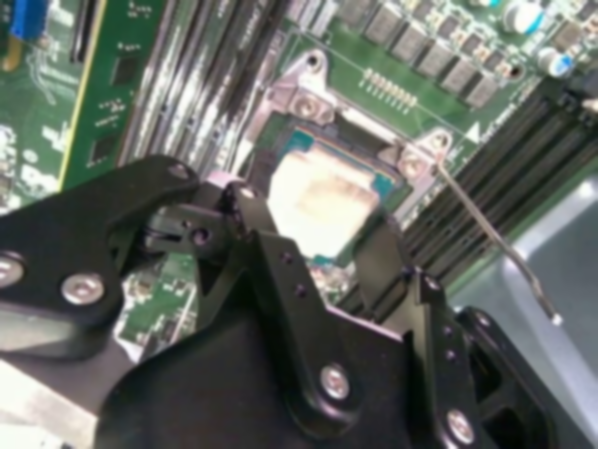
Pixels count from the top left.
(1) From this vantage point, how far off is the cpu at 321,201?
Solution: ~14.9 centimeters
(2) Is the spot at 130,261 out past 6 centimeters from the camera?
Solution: Yes
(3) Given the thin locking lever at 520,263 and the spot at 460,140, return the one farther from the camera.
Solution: The spot at 460,140
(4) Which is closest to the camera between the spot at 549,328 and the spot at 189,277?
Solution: The spot at 549,328
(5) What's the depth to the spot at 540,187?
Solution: ~15.0 centimeters
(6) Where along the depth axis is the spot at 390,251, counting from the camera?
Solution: ~13.2 centimeters
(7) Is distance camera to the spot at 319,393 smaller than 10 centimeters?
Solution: Yes
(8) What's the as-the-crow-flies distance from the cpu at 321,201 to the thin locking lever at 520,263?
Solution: ~7.2 centimeters
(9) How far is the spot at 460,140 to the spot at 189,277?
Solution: ~13.9 centimeters
